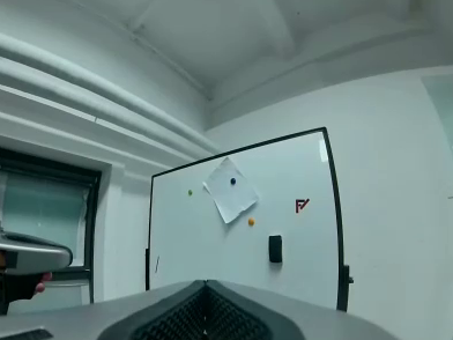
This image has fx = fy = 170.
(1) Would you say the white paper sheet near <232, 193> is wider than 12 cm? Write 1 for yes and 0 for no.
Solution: 1
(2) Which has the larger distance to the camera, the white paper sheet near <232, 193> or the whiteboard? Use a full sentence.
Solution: When the white paper sheet near <232, 193> and the whiteboard are compared by camera distance, the farther is the white paper sheet.
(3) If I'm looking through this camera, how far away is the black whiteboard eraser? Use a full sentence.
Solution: The z-distance from the camera to the black whiteboard eraser is 69.1 cm.
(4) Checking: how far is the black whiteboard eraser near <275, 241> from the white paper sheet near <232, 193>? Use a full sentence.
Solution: The straight-line distance between the black whiteboard eraser near <275, 241> and the white paper sheet near <232, 193> is 32.0 cm.
